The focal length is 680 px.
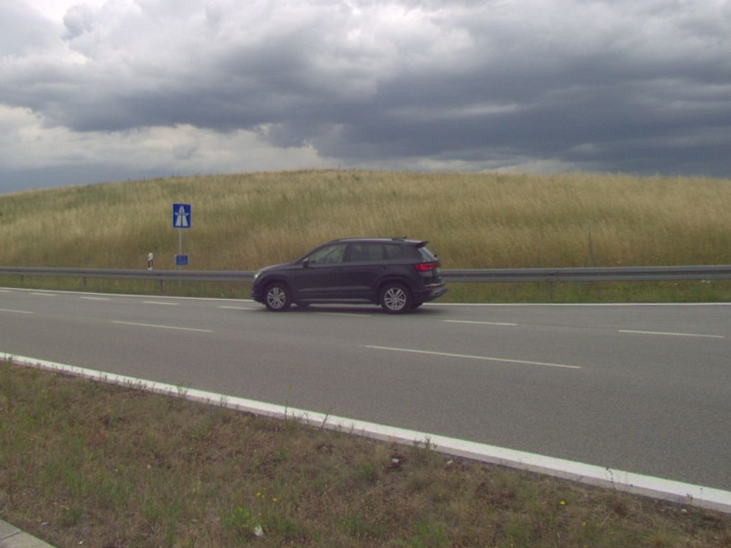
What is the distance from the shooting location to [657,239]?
2325 centimetres

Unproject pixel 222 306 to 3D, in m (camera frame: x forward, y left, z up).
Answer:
(17.10, 3.62, -0.82)

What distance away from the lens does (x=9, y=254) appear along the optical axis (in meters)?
34.7

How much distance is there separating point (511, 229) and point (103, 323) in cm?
1588

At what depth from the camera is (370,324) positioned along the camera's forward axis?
12635mm

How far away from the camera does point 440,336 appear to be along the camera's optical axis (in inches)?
435

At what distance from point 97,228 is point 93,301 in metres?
17.3

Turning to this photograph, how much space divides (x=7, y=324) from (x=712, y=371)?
448 inches

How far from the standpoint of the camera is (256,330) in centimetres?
1185

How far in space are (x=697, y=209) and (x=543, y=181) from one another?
45.7ft

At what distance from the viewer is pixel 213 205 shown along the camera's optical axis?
39.6 meters

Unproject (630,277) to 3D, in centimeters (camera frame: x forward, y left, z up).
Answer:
(1705, -593, -4)

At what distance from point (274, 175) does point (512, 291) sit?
41.6m

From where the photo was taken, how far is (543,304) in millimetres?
16524

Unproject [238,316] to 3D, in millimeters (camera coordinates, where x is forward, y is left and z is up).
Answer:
(14355, 2694, -888)

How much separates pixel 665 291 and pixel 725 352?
8.65 m

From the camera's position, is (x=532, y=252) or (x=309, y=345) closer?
(x=309, y=345)

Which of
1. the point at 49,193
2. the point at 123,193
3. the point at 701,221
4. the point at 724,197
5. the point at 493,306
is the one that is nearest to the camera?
the point at 493,306

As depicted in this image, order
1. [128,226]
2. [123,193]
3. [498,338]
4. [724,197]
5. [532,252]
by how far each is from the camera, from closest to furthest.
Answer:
[498,338], [532,252], [724,197], [128,226], [123,193]

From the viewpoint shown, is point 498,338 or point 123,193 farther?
point 123,193

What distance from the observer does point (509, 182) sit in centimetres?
4188

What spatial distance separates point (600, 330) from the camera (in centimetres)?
1152

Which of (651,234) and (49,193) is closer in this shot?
(651,234)
